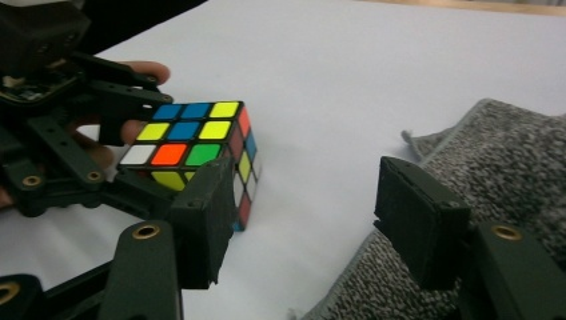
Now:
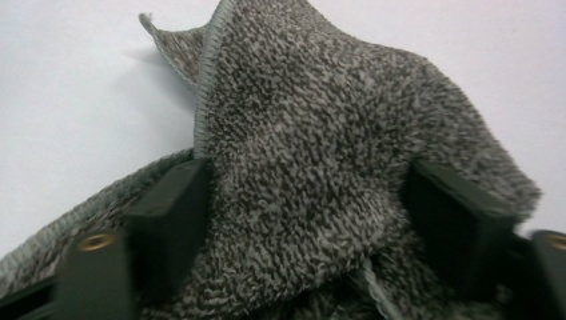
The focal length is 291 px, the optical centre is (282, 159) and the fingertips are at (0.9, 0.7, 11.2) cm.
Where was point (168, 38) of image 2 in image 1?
[420, 141]
